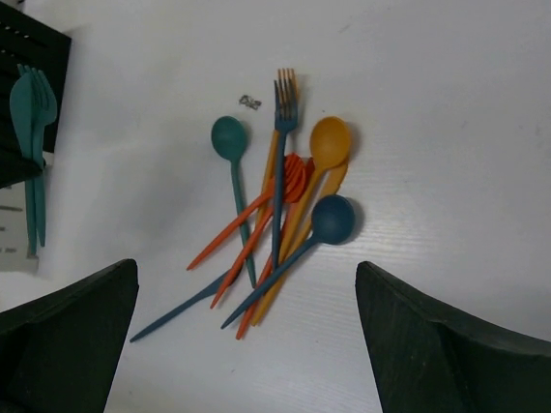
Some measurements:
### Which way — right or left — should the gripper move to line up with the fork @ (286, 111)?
right

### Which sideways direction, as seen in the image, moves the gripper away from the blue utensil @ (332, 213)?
left

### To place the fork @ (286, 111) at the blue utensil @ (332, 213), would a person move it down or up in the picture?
down

